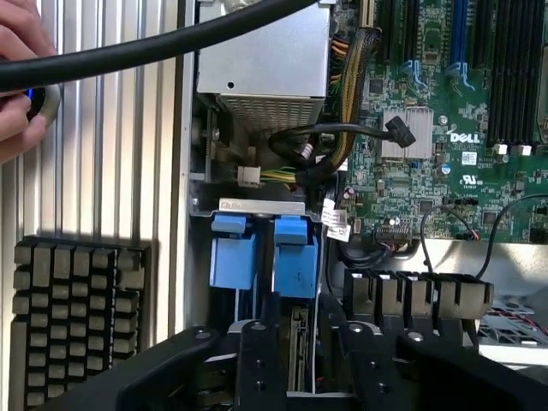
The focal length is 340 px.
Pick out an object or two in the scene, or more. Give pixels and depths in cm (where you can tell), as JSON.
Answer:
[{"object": "neighbour carrier", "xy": [233, 257], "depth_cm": 17.6}, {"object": "thick black cable", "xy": [170, 42]}]

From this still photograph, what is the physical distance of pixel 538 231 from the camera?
0.994ft

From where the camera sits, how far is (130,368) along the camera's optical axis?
0.280 ft

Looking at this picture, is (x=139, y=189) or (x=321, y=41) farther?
(x=139, y=189)

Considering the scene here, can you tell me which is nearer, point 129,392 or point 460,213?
point 129,392

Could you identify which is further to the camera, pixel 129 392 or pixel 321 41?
pixel 321 41

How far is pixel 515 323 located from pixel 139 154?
0.37 metres

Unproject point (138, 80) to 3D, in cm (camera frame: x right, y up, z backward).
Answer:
(-13.5, 12.8, -33.3)

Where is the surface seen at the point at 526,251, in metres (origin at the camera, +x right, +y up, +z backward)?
(0.242, -0.040, -0.319)

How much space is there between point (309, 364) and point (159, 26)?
1.080 feet

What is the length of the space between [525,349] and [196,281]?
22.7cm

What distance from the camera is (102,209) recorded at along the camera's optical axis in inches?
13.36

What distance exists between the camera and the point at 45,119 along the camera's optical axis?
324mm

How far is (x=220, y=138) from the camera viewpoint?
202mm

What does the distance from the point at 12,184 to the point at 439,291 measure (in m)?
0.41

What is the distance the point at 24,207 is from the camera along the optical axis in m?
0.34

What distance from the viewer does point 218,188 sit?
0.20m

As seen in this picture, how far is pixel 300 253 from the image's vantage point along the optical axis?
17.3 cm
